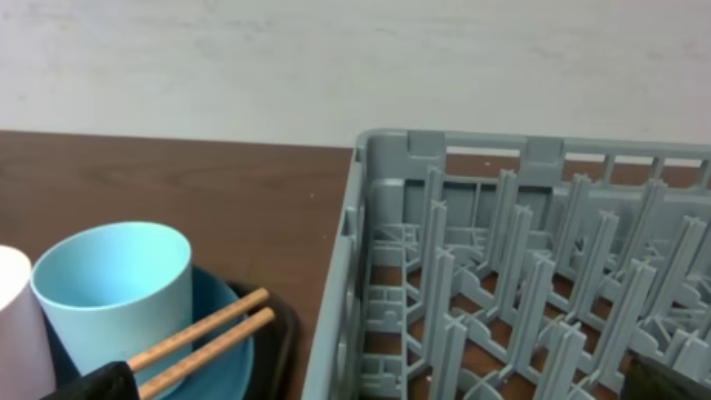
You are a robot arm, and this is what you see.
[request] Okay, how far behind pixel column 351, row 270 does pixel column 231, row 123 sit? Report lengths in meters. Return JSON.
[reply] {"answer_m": 0.359}
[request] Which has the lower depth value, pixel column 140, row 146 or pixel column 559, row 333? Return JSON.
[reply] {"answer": "pixel column 559, row 333"}
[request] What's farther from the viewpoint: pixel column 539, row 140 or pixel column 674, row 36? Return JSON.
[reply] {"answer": "pixel column 674, row 36"}
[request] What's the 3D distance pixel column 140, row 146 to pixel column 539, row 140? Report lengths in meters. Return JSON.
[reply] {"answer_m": 0.452}
